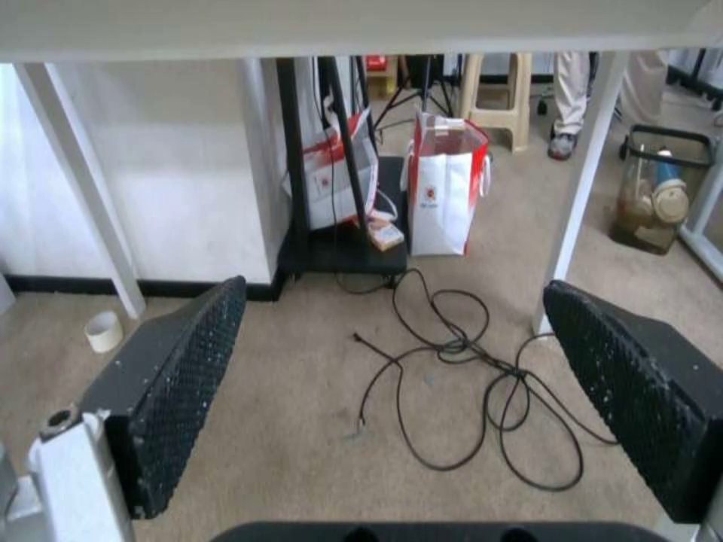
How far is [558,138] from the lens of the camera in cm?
187.0

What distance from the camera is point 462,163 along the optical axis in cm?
119.2

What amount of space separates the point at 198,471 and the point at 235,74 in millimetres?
731

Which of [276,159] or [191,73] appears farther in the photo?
[276,159]

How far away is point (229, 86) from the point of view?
0.91 meters

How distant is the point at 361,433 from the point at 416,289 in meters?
0.44

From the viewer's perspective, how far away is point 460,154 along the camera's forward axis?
1197mm

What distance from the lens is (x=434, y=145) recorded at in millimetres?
1246

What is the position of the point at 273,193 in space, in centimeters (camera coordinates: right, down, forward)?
(-29.2, -19.9, 118.5)

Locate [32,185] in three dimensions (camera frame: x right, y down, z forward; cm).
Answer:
(-98.7, -20.2, 107.7)

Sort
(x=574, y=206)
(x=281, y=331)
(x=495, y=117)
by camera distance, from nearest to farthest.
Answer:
(x=574, y=206)
(x=281, y=331)
(x=495, y=117)

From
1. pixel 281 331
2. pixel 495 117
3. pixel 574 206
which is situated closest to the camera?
pixel 574 206

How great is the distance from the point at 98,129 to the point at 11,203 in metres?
0.41

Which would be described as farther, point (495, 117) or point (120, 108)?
point (495, 117)

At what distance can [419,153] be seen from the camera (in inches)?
47.15

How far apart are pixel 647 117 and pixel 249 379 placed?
85.58 inches

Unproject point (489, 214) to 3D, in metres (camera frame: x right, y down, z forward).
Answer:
(0.518, -0.187, 1.500)

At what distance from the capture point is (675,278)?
1.21 m

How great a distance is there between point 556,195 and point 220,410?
1.47 metres

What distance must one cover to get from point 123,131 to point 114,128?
0.082ft

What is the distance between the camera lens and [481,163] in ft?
4.13

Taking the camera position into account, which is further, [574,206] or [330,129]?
[330,129]

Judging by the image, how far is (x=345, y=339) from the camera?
3.579 ft
